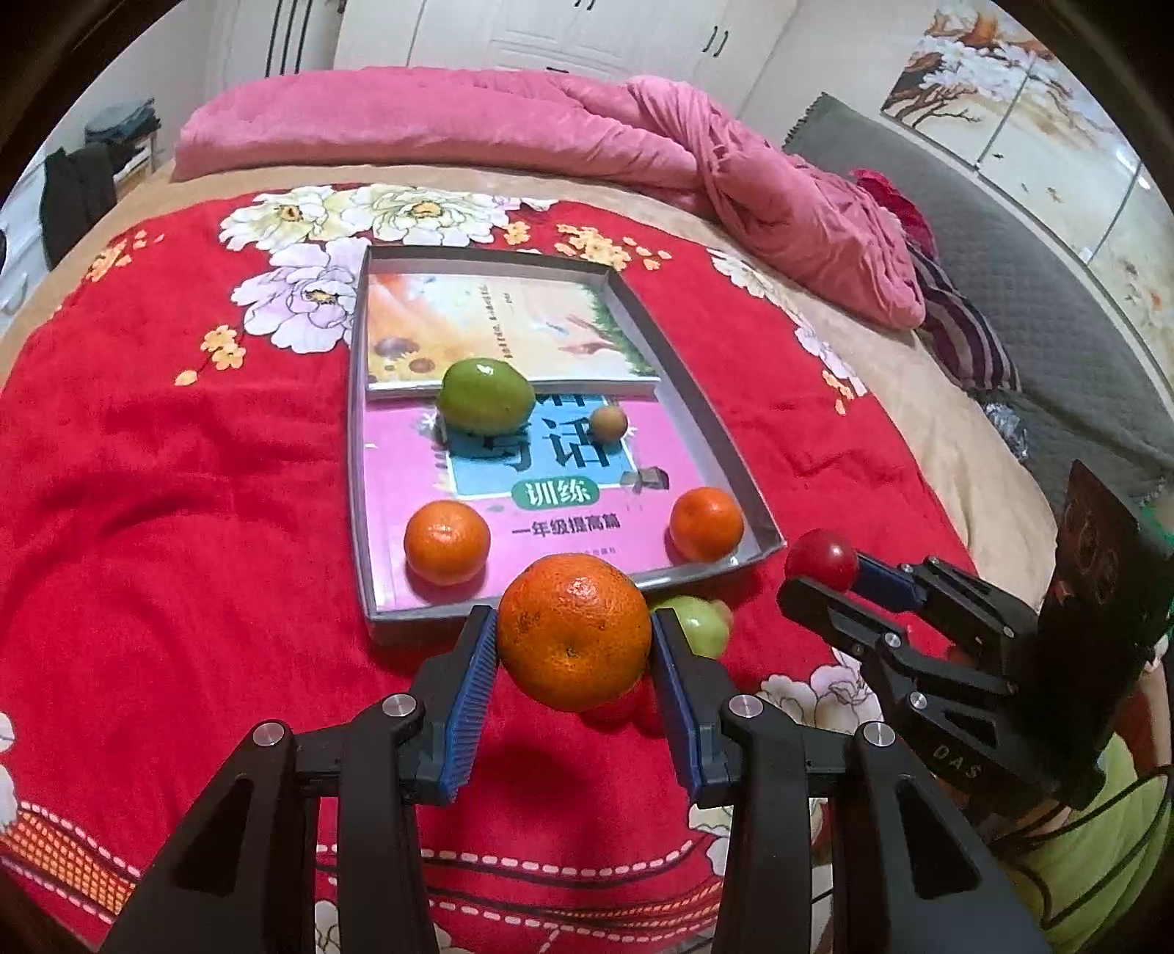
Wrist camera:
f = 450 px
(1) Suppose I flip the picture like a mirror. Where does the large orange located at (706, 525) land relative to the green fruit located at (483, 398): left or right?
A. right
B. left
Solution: B.
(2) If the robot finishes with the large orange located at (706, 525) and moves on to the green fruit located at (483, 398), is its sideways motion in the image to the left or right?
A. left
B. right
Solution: A.
